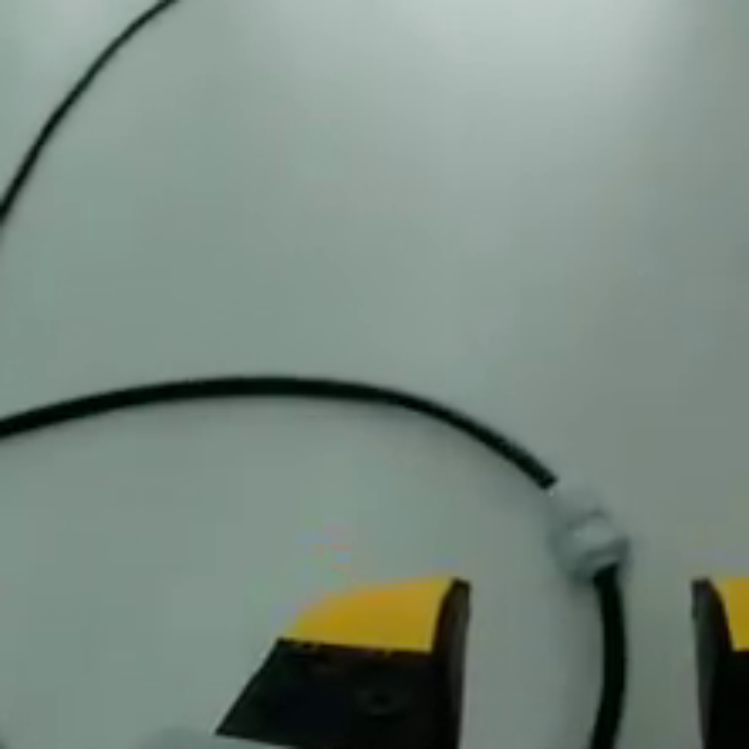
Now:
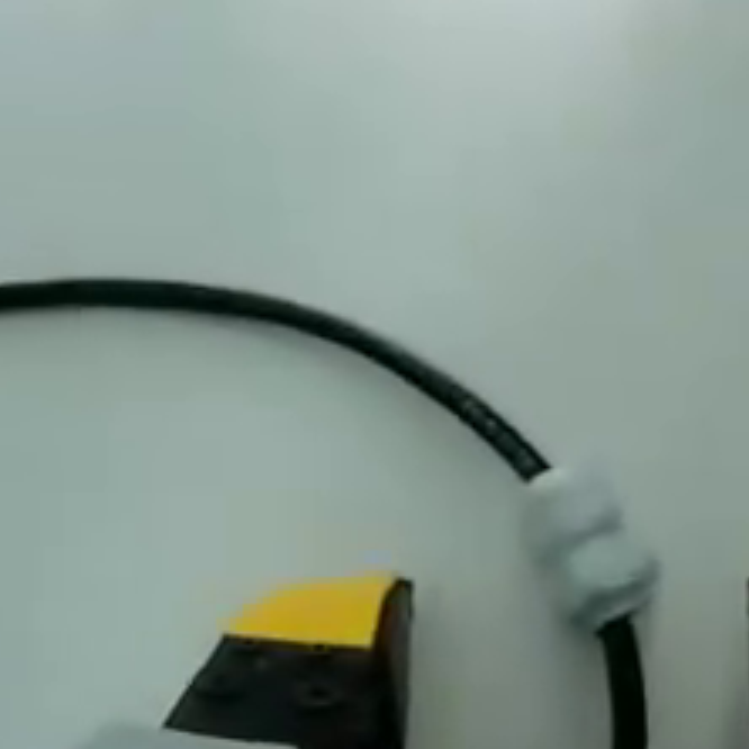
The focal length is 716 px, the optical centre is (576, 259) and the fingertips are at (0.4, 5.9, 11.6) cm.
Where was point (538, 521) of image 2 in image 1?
[550, 515]
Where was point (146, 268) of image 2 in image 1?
[253, 365]
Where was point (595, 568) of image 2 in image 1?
[588, 539]
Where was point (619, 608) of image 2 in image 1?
[605, 561]
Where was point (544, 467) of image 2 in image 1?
[554, 480]
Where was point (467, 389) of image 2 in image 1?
[500, 432]
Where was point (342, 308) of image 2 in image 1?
[407, 385]
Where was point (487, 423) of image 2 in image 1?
[517, 453]
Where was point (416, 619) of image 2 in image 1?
[472, 618]
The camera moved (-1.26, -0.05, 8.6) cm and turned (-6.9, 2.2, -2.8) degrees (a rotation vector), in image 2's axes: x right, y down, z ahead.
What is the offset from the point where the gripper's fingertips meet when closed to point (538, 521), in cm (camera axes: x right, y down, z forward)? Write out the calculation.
Same point in image 1: (550, 515)
Lens distortion: small
Without the rotation = (550, 515) rotated by (6.9, -2.2, 2.8) degrees = (514, 420)
Shift in y = 420 - 521 = -101 px
Pixels from centre = 420 - 259 = 161 px
Depth = (focal length · move down - pixels from centre · move ahead) / shift = (716 · (-0.05) - 161 · 8.6) / (-101) = (-35.8 - 1384.6) / (-101) = -1420.4 / (-101) = 14.1 cm
Right of the camera ≈ -0.8 cm
Down from the camera ≈ 5.4 cm
Offset = (right, down, depth) - fingertips = (-0.8, 5.4, 14.1) - (0.4, 5.9, 11.6) = (-1.2, -0.5, 2.5) cm
Between the fingers? no
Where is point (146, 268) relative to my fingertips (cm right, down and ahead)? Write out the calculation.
Same point in image 1: (253, 365)
Lens distortion: too large to triangulate
Depth ≈ 15.8 cm
Right of the camera ≈ -10.9 cm
Down from the camera ≈ 0.2 cm
Offset = (right, down, depth) - fingertips = (-10.9, 0.2, 15.8) - (0.4, 5.9, 11.6) = (-11.3, -5.7, 4.2) cm
Between the fingers? no
